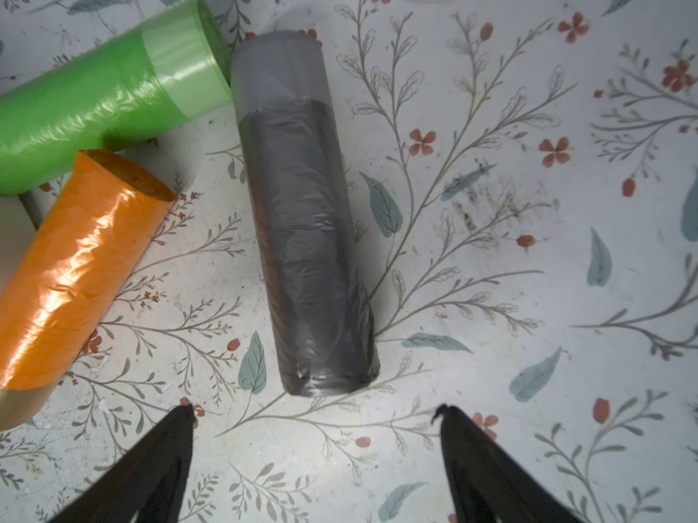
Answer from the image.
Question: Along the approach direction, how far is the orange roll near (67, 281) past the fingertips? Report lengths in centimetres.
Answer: Something like 5.5 cm.

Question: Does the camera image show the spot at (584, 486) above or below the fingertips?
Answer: The spot at (584, 486) appears below the fingertips in the camera image.

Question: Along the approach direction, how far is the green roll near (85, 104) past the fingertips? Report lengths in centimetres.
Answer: Something like 9.1 cm.

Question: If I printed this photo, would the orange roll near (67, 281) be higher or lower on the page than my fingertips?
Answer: In the photo, the orange roll near (67, 281) appears higher than the fingertips.

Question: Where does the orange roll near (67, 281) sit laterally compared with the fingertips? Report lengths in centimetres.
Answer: Something like 12.0 cm left.

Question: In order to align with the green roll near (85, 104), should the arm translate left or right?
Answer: Left, I think.

